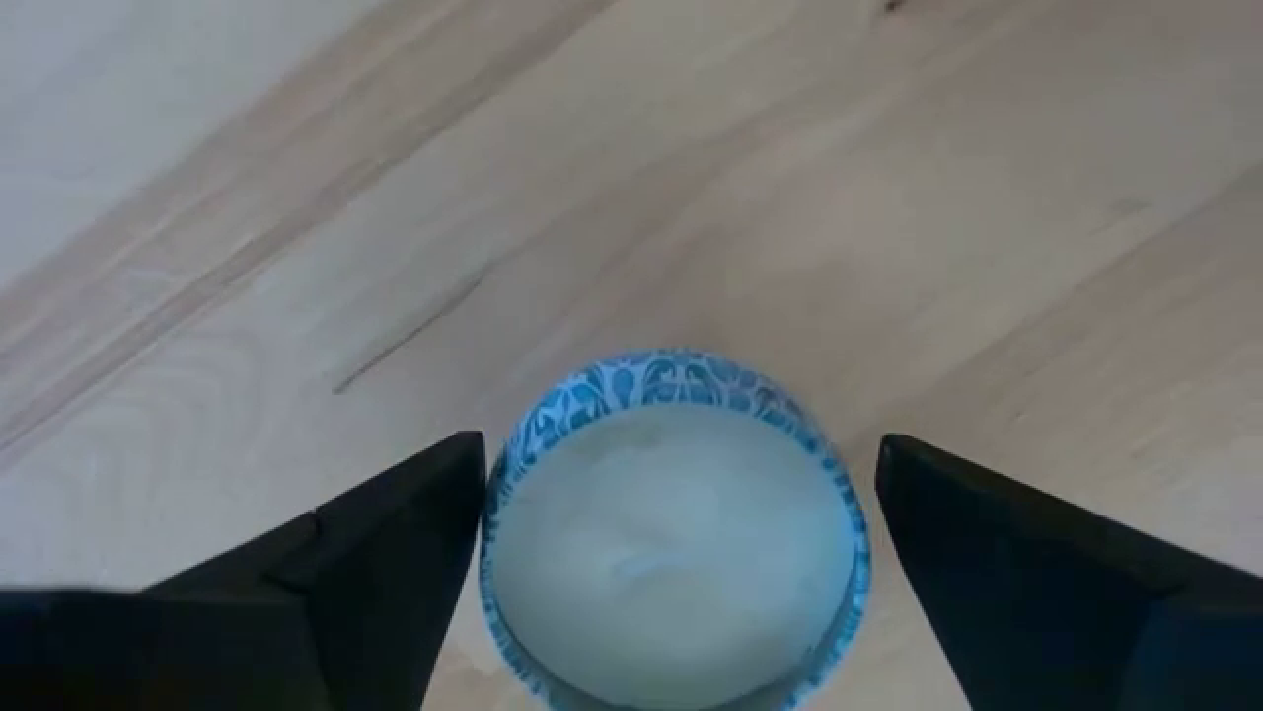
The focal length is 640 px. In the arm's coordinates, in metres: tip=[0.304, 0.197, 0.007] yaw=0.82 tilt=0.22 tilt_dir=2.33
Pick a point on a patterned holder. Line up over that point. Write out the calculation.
Patterned holder: at (628, 382)
Spot straight below the gripper: (689, 461)
Offset right in the picture ≈ -0.011 m
Offset up in the picture ≈ 0.017 m
Picture right, in the arm's axes = (cos(yaw), sin(yaw)) = (cos(0.82), sin(0.82)) = (0.682, 0.731)
Picture up, in the arm's axes = (-sin(yaw), cos(yaw)) = (-0.731, 0.682)
Move = offset right × picture right + offset up × picture up = -0.011 × (0.682, 0.731) + 0.017 × (-0.731, 0.682) = (-0.020, 0.004) m
Target = tip + move = (0.304, 0.197) + (-0.020, 0.004) = (0.284, 0.201) m
Length of the move = √((-0.020)² + 0.004²) = 0.02040 m
Lined up before the move (within 0.02 m)? 0.02040 ≥ 0.02, so no
